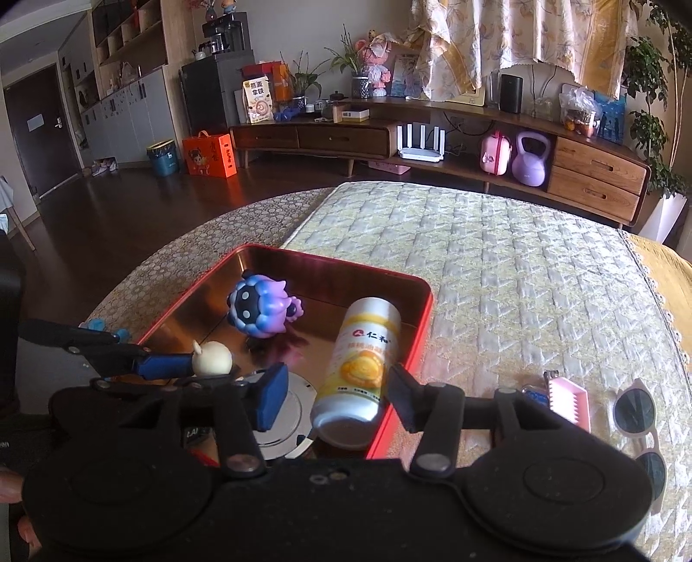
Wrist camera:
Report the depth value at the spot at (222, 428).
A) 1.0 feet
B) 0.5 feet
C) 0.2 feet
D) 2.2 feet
C)
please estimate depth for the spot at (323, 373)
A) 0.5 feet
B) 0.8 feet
B)
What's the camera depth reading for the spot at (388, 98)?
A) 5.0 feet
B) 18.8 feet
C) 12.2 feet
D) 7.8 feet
A)
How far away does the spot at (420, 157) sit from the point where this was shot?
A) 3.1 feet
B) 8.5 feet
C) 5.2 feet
C)
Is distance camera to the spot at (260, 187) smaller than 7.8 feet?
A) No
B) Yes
B)
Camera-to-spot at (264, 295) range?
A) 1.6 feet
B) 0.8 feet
B)
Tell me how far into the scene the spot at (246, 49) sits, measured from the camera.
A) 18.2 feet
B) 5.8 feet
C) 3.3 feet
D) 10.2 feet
B)
